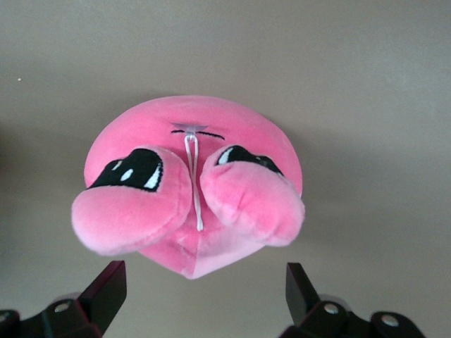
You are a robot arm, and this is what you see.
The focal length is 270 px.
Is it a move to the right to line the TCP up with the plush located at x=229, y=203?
yes
